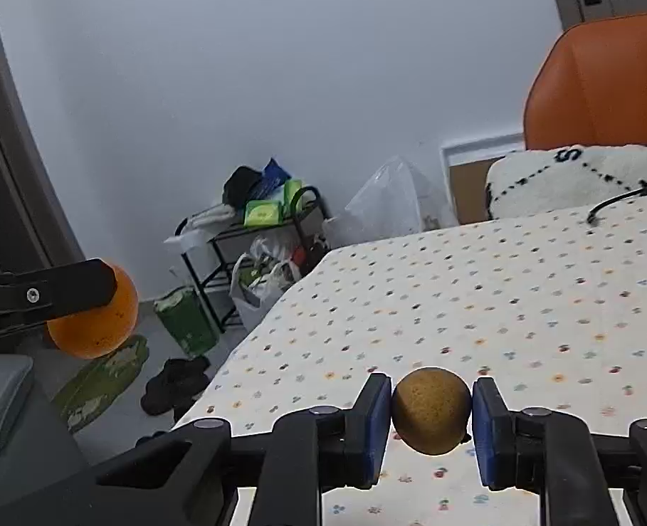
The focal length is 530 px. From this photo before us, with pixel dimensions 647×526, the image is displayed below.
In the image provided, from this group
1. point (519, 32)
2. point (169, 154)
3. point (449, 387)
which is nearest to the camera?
point (449, 387)

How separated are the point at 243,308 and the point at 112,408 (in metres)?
0.84

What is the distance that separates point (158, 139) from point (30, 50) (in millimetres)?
1021

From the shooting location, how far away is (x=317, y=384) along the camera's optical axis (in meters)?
0.40

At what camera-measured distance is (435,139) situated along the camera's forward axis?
1765 millimetres

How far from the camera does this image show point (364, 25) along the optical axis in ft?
5.49

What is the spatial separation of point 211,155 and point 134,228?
68.6cm

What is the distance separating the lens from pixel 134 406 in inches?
82.25

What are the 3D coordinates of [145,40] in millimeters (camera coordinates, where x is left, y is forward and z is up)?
(798, 2050, 926)

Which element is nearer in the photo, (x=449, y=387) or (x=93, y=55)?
(x=449, y=387)

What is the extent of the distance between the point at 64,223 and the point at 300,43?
1.56m

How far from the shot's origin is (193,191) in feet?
7.59

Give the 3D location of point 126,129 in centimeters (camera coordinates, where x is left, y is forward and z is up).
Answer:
(93.9, 231.4, 60.2)

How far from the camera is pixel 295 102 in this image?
1913mm

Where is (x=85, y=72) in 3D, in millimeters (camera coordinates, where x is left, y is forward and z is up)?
(1184, 2262, 885)

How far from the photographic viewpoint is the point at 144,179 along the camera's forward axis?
7.896ft

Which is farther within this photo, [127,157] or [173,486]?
[127,157]

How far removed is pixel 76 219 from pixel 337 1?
69.50 inches

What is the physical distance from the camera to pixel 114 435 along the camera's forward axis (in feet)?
6.37

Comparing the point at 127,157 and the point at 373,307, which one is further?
the point at 127,157

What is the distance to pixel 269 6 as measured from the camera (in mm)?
1772

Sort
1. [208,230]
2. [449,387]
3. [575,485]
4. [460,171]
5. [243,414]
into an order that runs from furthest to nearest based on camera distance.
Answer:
1. [208,230]
2. [460,171]
3. [243,414]
4. [449,387]
5. [575,485]

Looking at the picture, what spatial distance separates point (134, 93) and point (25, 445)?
5.015 ft
